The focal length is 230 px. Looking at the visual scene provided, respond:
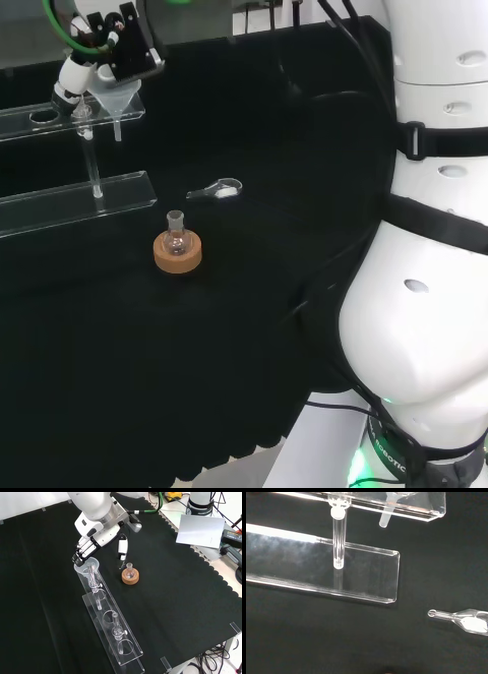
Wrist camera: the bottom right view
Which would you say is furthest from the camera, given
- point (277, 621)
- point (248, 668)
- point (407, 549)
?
point (407, 549)

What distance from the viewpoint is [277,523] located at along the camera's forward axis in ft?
1.291

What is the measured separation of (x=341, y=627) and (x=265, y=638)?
10.2 centimetres

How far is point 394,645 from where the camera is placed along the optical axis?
332mm

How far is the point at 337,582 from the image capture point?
36.1cm

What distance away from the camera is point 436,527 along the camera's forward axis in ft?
1.446

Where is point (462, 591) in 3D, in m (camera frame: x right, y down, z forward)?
(0.158, 0.014, 0.388)

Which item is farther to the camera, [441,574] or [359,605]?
[441,574]

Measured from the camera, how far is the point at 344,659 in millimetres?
314

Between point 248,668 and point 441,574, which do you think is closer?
point 248,668

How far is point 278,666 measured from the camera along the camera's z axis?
0.299 metres

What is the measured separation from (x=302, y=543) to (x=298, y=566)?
0.045m

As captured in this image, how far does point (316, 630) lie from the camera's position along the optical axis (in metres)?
0.326

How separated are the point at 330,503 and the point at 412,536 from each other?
242 millimetres

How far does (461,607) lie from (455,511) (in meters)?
0.206

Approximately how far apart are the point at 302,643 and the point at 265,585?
104 mm

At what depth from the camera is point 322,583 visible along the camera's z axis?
0.357 meters

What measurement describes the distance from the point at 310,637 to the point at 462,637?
224 millimetres

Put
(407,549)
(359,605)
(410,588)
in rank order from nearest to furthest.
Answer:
(359,605) < (410,588) < (407,549)

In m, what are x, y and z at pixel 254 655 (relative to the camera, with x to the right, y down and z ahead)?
(-0.147, 0.093, 0.301)

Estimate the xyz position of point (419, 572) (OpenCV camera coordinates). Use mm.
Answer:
(86, -18, 392)

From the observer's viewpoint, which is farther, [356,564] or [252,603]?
[356,564]

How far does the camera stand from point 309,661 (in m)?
0.307
